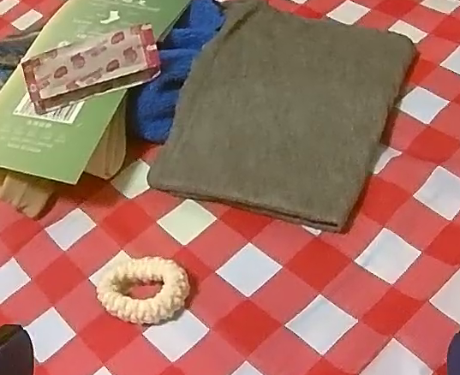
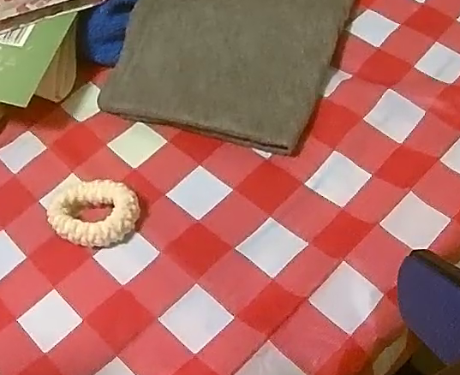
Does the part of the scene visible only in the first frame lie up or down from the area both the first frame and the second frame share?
up
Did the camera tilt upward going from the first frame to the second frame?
no
